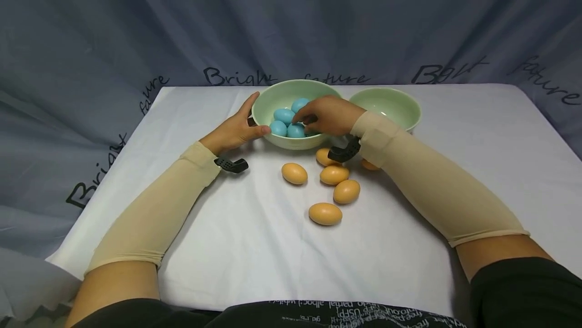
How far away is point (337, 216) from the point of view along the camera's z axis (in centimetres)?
38.1

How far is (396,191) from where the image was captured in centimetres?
42.3

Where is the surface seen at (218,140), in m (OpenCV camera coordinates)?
(-0.132, -0.052, 0.431)

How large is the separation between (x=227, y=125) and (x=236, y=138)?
39 millimetres

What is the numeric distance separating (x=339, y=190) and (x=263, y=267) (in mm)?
199

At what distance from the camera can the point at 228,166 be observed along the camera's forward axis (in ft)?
1.425

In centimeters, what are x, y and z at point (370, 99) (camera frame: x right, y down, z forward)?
(19.0, -15.8, 47.9)

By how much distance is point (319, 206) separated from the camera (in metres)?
0.385

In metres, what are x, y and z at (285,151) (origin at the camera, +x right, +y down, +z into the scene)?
(0.003, -0.032, 0.499)

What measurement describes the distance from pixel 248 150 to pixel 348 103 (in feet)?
0.815

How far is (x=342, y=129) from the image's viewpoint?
0.376 m

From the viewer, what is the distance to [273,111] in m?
0.527

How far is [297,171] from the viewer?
1.435 feet

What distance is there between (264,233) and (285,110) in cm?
32.4

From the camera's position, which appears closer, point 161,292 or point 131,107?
point 161,292

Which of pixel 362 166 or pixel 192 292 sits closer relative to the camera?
pixel 192 292

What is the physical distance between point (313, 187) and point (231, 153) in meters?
0.208

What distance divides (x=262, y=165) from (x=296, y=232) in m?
0.174

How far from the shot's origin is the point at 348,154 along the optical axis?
378mm

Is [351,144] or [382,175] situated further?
[382,175]

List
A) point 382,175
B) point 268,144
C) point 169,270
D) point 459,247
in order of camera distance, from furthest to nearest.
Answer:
point 268,144
point 382,175
point 169,270
point 459,247

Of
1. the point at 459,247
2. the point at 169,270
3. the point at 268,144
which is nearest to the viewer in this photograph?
the point at 459,247

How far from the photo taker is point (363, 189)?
434mm
